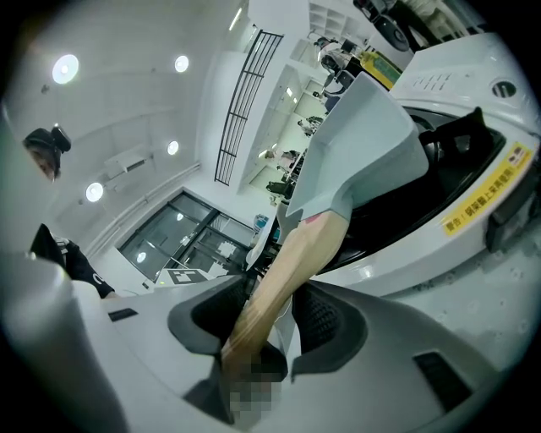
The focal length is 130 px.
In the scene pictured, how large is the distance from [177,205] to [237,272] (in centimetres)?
371.7

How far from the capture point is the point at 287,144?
7118 mm

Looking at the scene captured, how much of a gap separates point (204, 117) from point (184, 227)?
4469 mm

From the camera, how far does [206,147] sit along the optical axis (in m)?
4.961

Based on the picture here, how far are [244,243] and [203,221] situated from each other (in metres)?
1.831

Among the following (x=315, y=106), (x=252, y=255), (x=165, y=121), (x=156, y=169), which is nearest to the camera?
(x=252, y=255)

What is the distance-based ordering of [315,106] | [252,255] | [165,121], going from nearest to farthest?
[252,255] < [165,121] < [315,106]

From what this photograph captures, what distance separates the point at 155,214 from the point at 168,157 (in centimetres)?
241.4

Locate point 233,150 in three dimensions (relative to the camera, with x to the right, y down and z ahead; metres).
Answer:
(-1.422, -2.642, 4.726)

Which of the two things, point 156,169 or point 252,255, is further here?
point 156,169

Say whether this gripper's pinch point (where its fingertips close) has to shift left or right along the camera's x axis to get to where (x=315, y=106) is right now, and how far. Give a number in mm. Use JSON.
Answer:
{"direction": "right", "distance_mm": 2754}

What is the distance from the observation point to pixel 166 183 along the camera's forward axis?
166.64 inches

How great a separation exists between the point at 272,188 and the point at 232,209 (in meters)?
2.352

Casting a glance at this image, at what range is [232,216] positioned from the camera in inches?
207.27

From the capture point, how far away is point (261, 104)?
3.282 m

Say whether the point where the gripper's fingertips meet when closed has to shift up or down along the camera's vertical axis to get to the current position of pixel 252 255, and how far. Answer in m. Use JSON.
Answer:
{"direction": "down", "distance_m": 0.519}

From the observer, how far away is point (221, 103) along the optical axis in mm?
3633

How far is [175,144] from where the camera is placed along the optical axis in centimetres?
377.5

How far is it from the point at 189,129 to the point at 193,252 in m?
5.003

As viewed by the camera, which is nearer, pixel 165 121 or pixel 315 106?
pixel 165 121

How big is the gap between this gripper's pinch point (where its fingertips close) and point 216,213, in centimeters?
554.0

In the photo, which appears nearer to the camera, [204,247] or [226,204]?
[204,247]

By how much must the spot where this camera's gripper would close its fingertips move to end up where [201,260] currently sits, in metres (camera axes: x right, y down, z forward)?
(-2.256, 1.460, 3.775)

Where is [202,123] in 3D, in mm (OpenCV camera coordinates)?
(-2769, -3823, 4298)

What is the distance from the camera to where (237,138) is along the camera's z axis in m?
4.366

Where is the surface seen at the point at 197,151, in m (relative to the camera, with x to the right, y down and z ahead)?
(-3.384, -3.024, 5.223)

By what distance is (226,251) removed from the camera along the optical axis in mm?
4421
